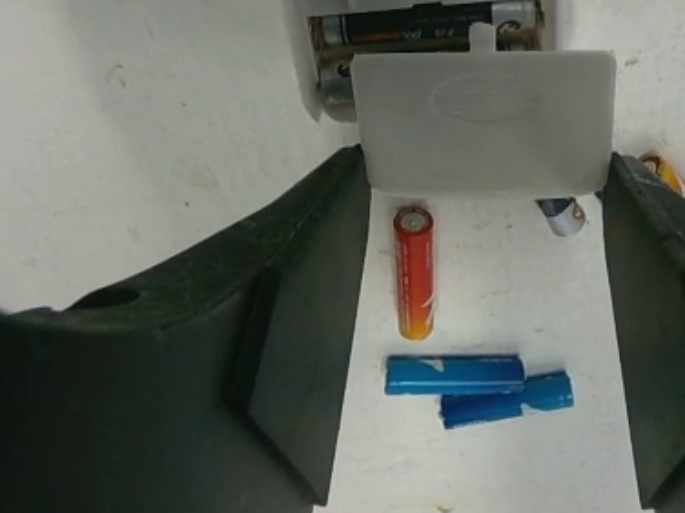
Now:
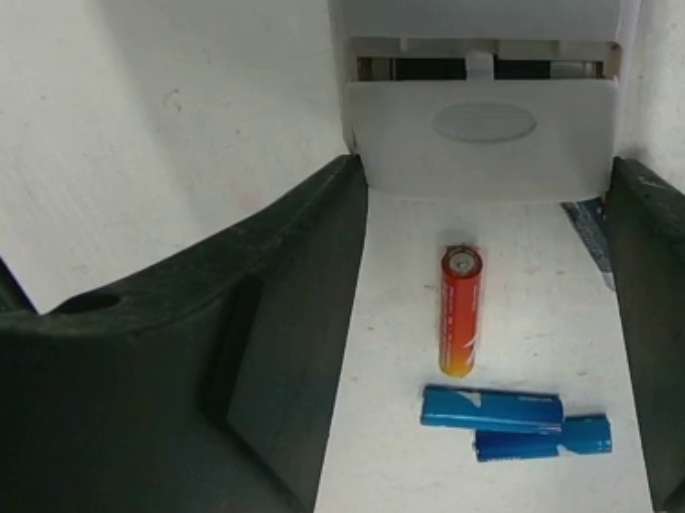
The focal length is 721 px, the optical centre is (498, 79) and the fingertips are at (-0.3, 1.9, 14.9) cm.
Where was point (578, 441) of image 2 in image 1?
[540, 398]
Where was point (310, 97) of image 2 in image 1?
[255, 63]
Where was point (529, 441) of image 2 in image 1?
[493, 402]
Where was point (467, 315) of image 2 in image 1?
[422, 274]
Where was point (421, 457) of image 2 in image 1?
[389, 434]
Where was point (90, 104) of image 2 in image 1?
[33, 86]
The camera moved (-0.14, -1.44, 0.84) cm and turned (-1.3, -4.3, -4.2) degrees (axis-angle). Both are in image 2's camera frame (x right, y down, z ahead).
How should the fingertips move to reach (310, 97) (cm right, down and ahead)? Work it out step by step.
Match in image 1: (255, 63)
Lens distortion: small
Corrected for the turn = (255, 63) rotated by (1.3, 4.3, 4.2) degrees = (316, 32)
Parallax in y = 32 - 97 = -65 px
Pixels from centre = 32 - 79 = -47 px
Depth = (focal length · move down - pixels from centre · move ahead) / parallax = (721 · (-1.44) - (-47) · 0.84) / (-65) = (-1038.24 - (-39.48)) / (-65) = -998.76 / (-65) = 15.4 cm
Right of the camera = (x - centre x) · depth / focal length = (310 - 498) · 15.4 / 721 = -4.0 cm
Down from the camera = (y - centre y) · depth / focal length = (97 - 79) · 15.4 / 721 = 0.4 cm
Offset = (right, down, depth) - fingertips = (-4.0, 0.4, 15.4) - (-0.3, 1.9, 14.9) = (-3.7, -1.5, 0.5) cm
Between the fingers? maybe
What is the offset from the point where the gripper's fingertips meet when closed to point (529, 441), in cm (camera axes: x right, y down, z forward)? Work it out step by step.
Match in image 1: (493, 402)
Lens distortion: small
Corrected for the turn = (493, 402) rotated by (1.3, 4.3, 4.2) degrees = (524, 384)
Parallax in y = 384 - 441 = -57 px
Pixels from centre = 384 - 79 = 305 px
Depth = (focal length · move down - pixels from centre · move ahead) / parallax = (721 · (-1.44) - 305 · 0.84) / (-57) = (-1038.24 - 256.2) / (-57) = -1294.44 / (-57) = 22.7 cm
Right of the camera ≈ 1.0 cm
Down from the camera ≈ 11.5 cm
Offset = (right, down, depth) - fingertips = (1.0, 11.5, 22.7) - (-0.3, 1.9, 14.9) = (1.3, 9.6, 7.8) cm
Between the fingers? no
